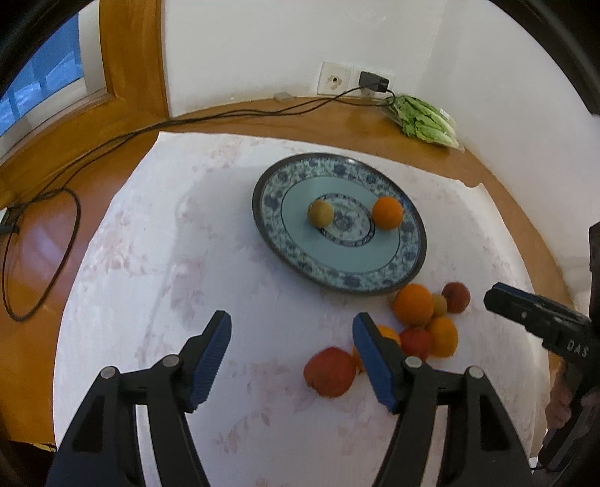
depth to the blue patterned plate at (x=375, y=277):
18.5 cm
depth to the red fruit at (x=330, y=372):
12.4 cm
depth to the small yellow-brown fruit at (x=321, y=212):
19.6 cm
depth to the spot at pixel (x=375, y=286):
17.4 cm
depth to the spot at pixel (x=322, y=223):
19.9 cm
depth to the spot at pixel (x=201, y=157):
25.3 cm
